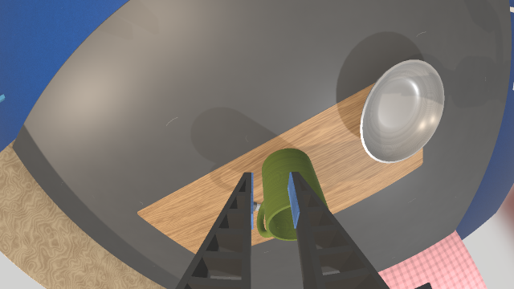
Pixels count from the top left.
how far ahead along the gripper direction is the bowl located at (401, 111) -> 12.6 centimeters.
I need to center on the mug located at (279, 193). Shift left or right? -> Right.
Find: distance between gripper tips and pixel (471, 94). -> 40.0 centimeters.
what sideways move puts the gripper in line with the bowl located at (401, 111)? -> Right by 19.3 centimeters.
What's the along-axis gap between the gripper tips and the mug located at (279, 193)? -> 5.4 centimeters.
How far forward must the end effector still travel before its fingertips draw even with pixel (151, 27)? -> 12.2 centimeters.
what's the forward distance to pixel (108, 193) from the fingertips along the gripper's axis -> 12.2 centimeters.
